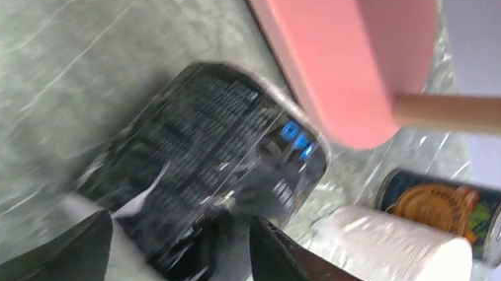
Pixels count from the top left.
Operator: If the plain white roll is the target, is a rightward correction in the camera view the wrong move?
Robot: no
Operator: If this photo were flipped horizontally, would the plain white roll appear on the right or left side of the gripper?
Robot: left
